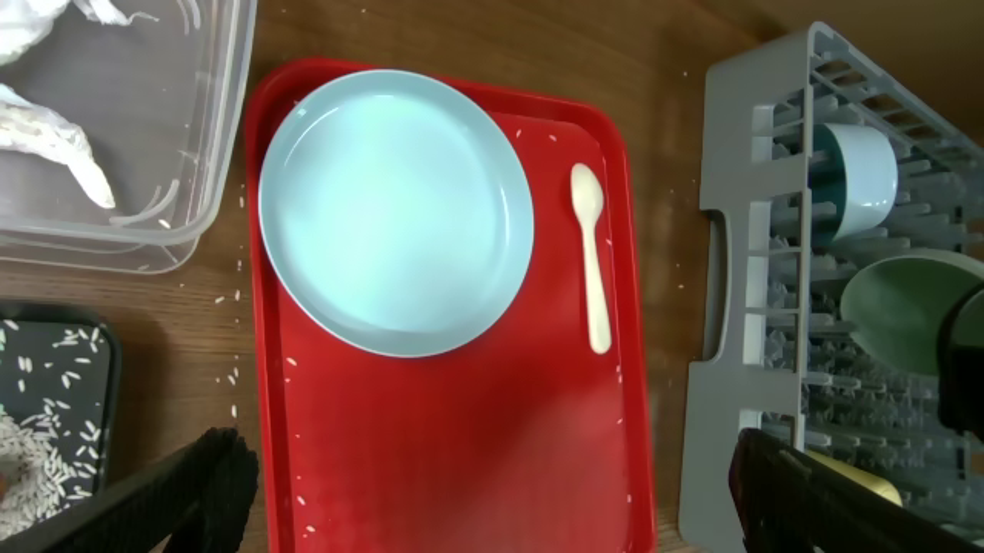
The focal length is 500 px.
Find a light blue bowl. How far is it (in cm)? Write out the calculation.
Position in the image: (855, 175)
Edges: (854, 125), (854, 234)
Size in the image = 234 − 125 = 109 px
True size ≈ 10.0 cm
Depth = focal length × true size / size in the image = 500 × 10.0 / 109 = 45.9 cm
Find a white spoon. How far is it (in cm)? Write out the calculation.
Position in the image: (591, 277)
Edges: (583, 164), (606, 351)
Size in the image = √((606 − 583)² + (351 − 164)²) = 188 px
True size ≈ 15.6 cm
Depth = focal length × true size / size in the image = 500 × 15.6 / 188 = 41.5 cm
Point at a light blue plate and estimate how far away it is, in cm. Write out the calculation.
Position in the image: (395, 208)
Edges: (292, 109), (499, 316)
Size in the image = √((499 − 292)² + (316 − 109)²) = 293 px
True size ≈ 18.3 cm
Depth = focal length × true size / size in the image = 500 × 18.3 / 293 = 31.2 cm
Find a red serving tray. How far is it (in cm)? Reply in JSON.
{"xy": [463, 446], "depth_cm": 35.0}
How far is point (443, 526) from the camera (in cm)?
33.8
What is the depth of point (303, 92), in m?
0.308
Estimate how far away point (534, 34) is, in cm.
40.5
